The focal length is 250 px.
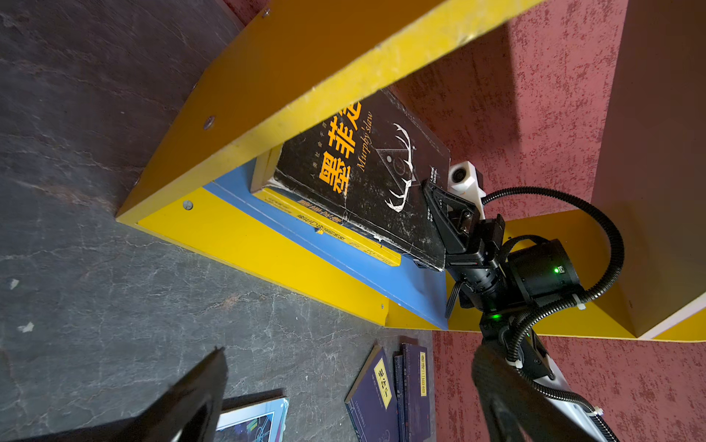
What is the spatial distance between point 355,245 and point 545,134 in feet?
1.69

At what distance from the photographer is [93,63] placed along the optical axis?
0.22 m

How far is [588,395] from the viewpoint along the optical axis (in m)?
0.62

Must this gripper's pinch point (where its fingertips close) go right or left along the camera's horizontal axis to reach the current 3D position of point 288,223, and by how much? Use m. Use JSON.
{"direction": "left", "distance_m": 0.047}

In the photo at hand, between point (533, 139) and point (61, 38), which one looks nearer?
point (61, 38)

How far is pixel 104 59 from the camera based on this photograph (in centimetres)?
22.9

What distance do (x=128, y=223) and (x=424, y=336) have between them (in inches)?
29.68

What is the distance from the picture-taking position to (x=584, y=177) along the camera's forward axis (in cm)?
60.7

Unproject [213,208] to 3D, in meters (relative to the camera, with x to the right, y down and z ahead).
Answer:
(-0.154, -0.012, 0.278)

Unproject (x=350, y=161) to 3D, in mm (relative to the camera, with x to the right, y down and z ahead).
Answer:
(1, -42, 194)

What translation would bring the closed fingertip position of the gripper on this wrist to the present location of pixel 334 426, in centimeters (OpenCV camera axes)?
(-2.4, 24.9, 29.0)

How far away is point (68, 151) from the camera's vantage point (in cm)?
20.0

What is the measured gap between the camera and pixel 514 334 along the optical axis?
28.6cm

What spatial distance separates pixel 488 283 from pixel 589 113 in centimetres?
39.9

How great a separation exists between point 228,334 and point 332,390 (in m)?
0.21

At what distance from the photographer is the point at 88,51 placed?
0.724 ft

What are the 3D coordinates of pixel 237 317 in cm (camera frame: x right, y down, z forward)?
(-13.3, 10.8, 29.1)

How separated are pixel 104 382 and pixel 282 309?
18.1cm

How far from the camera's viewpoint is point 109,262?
20.9cm

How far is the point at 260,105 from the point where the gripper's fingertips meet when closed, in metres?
0.11

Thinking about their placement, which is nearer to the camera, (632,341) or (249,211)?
(249,211)

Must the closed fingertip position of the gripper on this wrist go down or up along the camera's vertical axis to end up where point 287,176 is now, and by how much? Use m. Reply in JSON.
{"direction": "up", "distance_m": 0.075}

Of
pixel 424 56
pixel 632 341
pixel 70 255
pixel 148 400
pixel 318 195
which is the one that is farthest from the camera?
pixel 632 341

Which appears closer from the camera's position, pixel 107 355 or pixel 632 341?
pixel 107 355

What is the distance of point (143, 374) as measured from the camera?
8.45 inches

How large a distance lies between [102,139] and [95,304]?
132mm

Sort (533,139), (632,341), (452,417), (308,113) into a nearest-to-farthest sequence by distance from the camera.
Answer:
(308,113) → (533,139) → (632,341) → (452,417)
